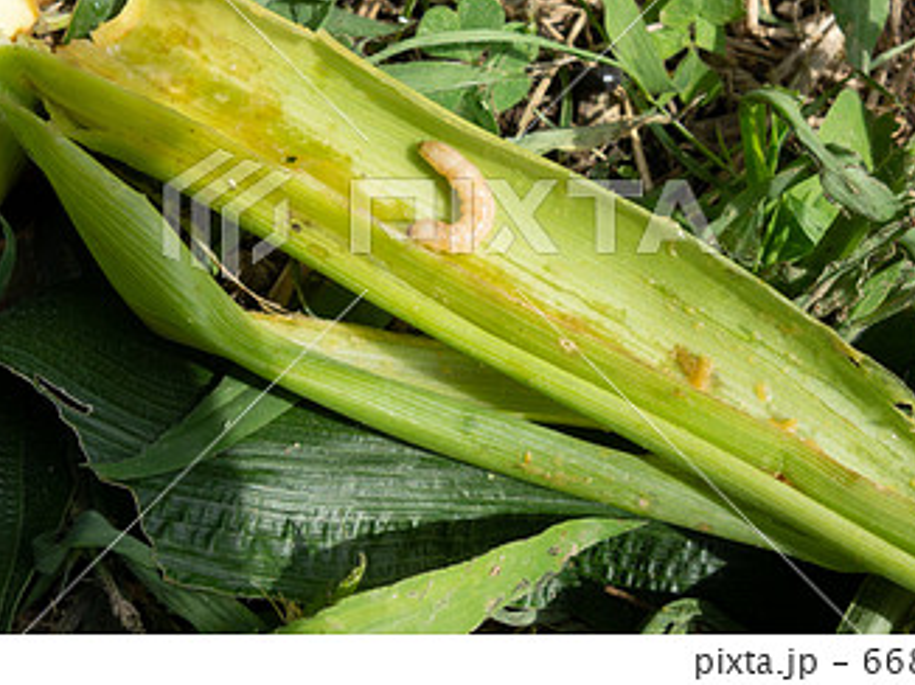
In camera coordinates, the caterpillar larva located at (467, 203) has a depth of 28 cm.
